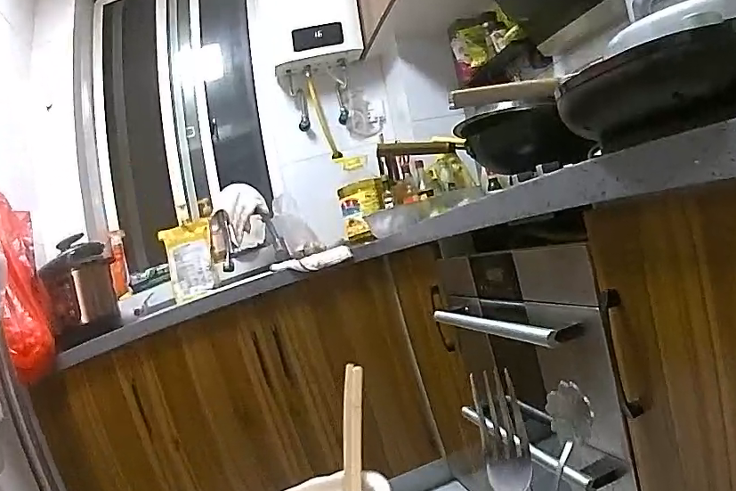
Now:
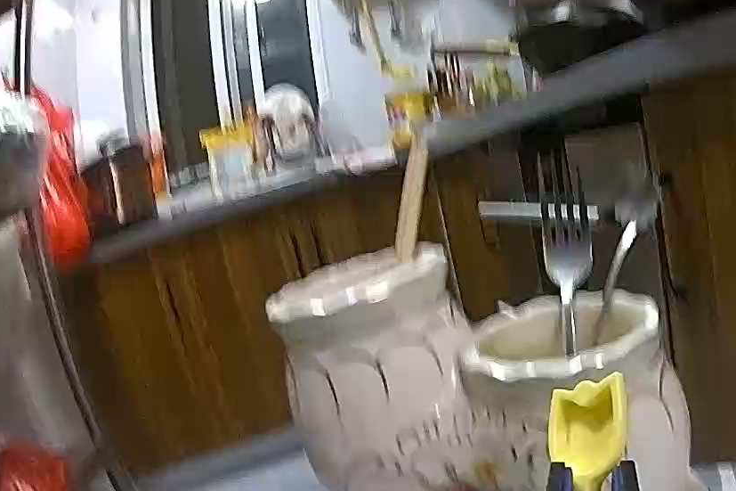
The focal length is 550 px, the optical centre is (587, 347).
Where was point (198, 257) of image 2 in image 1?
[160, 359]
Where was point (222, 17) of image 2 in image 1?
[174, 103]
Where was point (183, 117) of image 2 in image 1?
[140, 205]
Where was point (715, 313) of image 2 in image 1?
[671, 429]
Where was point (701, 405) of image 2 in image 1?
out of view
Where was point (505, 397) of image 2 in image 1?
out of view
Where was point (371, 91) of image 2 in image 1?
[323, 179]
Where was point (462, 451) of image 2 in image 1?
out of view
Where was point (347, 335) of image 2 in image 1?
out of view
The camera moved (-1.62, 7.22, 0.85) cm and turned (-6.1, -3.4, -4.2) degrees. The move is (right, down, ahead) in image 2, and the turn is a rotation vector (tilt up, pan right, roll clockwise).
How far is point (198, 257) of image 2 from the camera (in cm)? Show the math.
Match in image 1: (160, 359)
Lens distortion: too large to triangulate
Estimated depth: about 121.3 cm
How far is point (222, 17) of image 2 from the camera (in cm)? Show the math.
Match in image 1: (174, 103)
Lens distortion: too large to triangulate
Estimated depth: about 152.6 cm
